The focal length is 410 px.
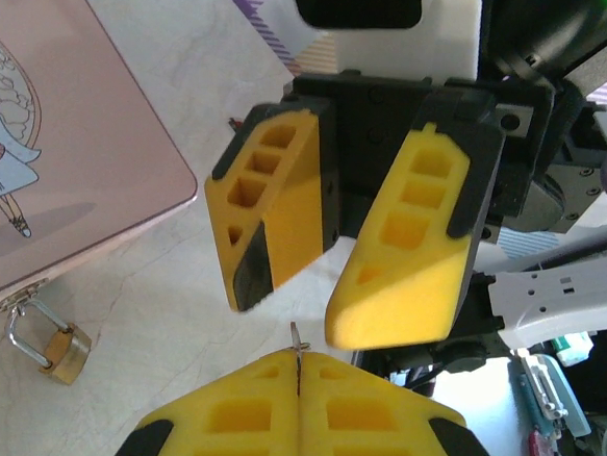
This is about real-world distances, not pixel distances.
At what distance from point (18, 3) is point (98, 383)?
0.23 metres

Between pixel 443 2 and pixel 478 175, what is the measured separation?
58mm

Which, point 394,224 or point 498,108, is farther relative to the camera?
point 498,108

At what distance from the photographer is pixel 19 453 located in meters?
0.22

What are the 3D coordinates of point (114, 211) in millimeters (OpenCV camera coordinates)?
(-103, -9, 220)

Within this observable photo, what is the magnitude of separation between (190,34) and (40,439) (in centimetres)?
40.4

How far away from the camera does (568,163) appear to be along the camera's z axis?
0.21m

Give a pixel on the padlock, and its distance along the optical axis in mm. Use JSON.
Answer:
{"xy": [57, 351], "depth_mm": 232}

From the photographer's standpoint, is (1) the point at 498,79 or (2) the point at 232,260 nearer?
(2) the point at 232,260

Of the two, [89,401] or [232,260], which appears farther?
[89,401]

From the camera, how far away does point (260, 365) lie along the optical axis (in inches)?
3.25

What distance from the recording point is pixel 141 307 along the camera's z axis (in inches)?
11.82

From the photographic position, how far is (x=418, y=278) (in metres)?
0.09

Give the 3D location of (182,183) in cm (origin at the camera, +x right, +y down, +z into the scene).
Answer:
(-7.7, -2.8, 26.0)

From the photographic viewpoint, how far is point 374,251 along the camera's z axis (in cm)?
9.7

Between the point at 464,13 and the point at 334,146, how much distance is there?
59 millimetres

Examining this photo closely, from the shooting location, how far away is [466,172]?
106 mm

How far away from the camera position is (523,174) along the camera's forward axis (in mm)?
141
